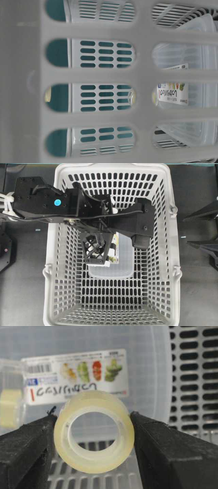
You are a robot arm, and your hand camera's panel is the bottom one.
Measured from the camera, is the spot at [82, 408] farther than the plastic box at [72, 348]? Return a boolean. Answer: False
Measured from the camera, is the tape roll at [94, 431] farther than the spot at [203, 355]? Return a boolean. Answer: False
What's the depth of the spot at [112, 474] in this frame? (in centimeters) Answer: Roughly 38.0 cm
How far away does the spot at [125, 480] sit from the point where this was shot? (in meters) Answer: Roughly 0.375 m
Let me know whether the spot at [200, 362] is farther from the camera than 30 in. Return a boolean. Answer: False
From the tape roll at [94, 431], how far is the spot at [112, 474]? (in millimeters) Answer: Roughly 64 mm
